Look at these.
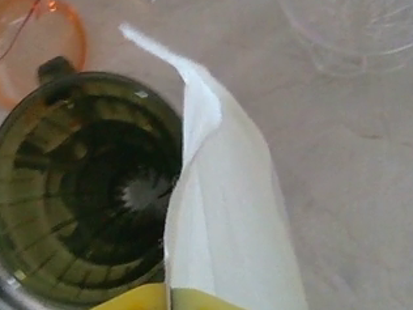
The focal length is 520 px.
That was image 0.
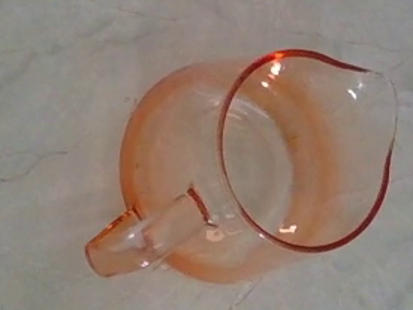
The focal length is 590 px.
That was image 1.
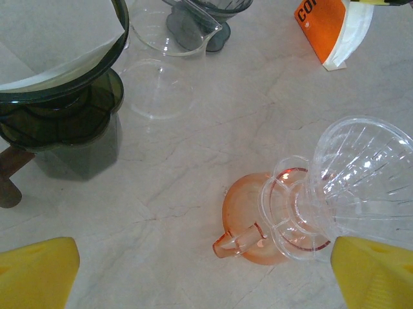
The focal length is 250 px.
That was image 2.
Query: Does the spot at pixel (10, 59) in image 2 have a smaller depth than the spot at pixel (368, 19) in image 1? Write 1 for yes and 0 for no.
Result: 1
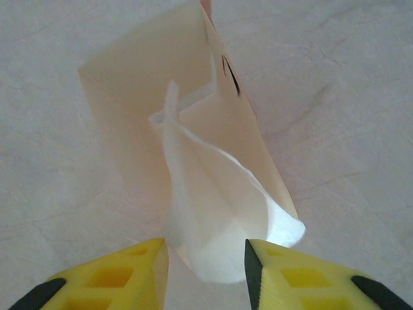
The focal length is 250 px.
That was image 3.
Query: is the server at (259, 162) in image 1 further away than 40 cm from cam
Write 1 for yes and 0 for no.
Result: 0
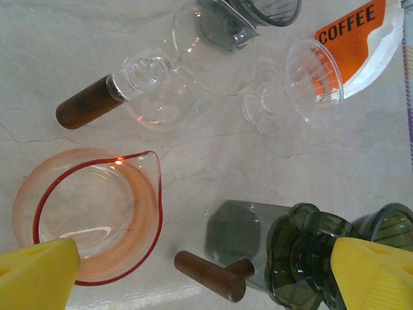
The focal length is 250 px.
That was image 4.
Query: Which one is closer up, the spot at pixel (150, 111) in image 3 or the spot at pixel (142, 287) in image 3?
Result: The spot at pixel (142, 287) in image 3
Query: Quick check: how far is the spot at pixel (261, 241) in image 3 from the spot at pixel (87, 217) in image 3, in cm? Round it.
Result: Approx. 15 cm
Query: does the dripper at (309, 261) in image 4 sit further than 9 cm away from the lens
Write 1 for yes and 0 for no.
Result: 1
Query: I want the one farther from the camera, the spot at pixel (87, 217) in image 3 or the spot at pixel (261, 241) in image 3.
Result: The spot at pixel (87, 217) in image 3
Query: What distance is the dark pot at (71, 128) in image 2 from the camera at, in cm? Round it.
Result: Approx. 18 cm
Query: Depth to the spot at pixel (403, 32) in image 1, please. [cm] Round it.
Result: Approx. 36 cm
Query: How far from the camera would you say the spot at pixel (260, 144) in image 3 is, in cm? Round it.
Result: Approx. 19 cm
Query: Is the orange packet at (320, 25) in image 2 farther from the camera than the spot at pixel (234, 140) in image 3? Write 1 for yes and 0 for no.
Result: 1
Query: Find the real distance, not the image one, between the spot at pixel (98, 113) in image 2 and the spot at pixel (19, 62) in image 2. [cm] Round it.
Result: Approx. 6 cm
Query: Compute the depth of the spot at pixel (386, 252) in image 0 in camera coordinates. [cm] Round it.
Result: Approx. 36 cm
